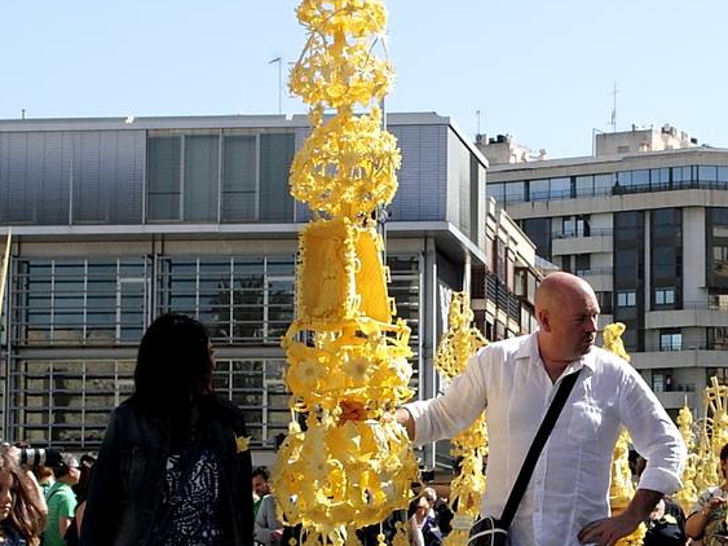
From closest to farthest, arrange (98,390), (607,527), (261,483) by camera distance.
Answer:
(607,527) < (261,483) < (98,390)

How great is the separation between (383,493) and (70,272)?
6171 centimetres

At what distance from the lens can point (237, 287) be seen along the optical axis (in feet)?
224

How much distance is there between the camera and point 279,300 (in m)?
67.5

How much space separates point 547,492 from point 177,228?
2405 inches

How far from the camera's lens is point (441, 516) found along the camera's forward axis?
29385mm

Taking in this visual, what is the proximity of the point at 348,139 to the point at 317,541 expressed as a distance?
1.47m

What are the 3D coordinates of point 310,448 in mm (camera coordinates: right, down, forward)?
(-187, 620, 7828)

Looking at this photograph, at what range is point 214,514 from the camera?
24.9 ft

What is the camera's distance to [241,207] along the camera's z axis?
68.3 metres

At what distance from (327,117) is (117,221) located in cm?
6131

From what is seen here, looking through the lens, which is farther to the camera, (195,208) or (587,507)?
(195,208)

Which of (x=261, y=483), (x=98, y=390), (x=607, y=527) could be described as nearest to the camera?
(x=607, y=527)

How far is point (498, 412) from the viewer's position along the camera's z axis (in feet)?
25.9

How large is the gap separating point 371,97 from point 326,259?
64 cm

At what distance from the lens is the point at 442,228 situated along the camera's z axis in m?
66.7

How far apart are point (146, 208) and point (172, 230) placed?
123 cm

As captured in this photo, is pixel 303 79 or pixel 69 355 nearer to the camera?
pixel 303 79

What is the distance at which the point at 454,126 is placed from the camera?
2702 inches

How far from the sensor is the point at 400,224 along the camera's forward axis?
218 feet

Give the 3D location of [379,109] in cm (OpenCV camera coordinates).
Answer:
(6, -62, 842)

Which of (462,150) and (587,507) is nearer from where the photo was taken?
(587,507)

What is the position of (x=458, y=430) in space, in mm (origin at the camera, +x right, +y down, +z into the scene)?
(348, 581, 8139)
